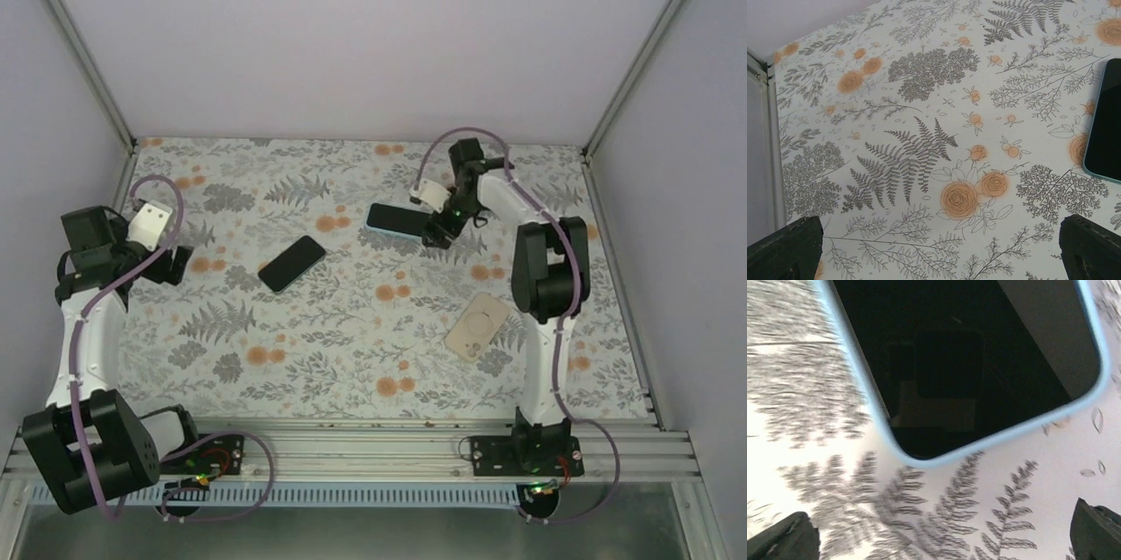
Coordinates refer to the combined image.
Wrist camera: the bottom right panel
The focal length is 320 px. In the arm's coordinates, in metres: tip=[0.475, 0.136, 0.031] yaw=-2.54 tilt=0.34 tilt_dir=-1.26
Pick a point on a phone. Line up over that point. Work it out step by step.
Phone: at (955, 343)
Spot straight below the gripper: (945, 499)
Error right in the image ≈ 0.004 m
Error up in the image ≈ 0.055 m
Image right, in the arm's axes = (cos(yaw), sin(yaw)) = (cos(-2.54), sin(-2.54)) = (-0.824, -0.566)
Image up, in the arm's axes = (-sin(yaw), cos(yaw)) = (0.566, -0.824)
Move = error right × image right + error up × image up = 0.004 × (-0.824, -0.566) + 0.055 × (0.566, -0.824) = (0.028, -0.048) m
Target = tip + move = (0.475, 0.136) + (0.028, -0.048) = (0.503, 0.088) m
Length of the move = √(0.028² + (-0.048)²) = 0.056 m
Already lined up (within 0.02 m)? 0.056 ≥ 0.02, so no
